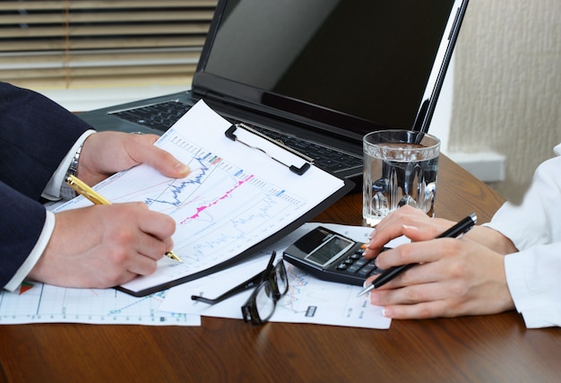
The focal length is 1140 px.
Query: If I'm looking through this camera, how far away is the spot at column 166, row 195?
Result: 118.7 cm
Query: Let me know the depth of the laptop keyboard.
Result: 156.5 cm
Query: How far does the camera sit from the gold pen @ column 100, row 201?
Result: 112.2 cm
